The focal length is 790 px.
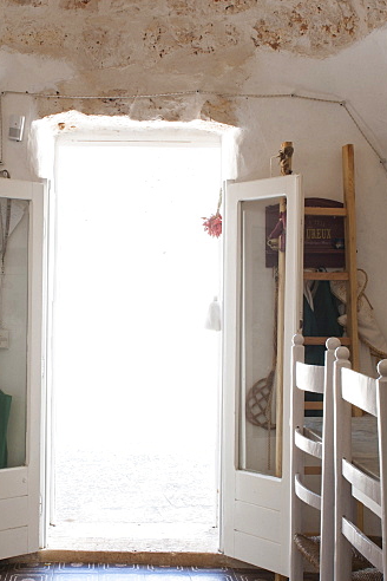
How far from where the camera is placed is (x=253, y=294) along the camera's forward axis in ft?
13.4

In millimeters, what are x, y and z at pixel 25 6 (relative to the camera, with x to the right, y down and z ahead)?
(-824, -1387, 3859)

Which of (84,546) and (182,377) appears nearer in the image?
(84,546)

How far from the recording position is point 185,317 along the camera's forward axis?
7735 mm

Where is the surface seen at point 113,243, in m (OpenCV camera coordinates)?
(-0.77, -0.44, 7.57)

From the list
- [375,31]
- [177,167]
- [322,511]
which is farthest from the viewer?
[177,167]

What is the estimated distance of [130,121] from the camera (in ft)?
14.0

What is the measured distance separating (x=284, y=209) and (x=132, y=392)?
12.9 feet

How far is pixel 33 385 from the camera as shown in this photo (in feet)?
13.2

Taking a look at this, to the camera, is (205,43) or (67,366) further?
(67,366)

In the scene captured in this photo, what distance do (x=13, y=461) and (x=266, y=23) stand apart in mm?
2552

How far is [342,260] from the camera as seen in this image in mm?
4169

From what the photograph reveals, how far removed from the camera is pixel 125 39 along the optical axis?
408cm

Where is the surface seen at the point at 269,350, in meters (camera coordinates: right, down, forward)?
(0.38, 0.30, 4.08)

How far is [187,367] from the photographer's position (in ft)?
25.1

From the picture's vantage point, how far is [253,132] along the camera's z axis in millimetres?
4224

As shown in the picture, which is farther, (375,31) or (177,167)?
(177,167)

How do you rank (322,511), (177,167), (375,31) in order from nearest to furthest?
(322,511) → (375,31) → (177,167)

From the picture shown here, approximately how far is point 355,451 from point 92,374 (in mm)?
5596

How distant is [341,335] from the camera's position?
4221mm

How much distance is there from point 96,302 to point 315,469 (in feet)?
12.8

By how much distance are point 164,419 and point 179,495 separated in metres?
2.07

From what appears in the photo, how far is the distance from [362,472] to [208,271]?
19.4 feet
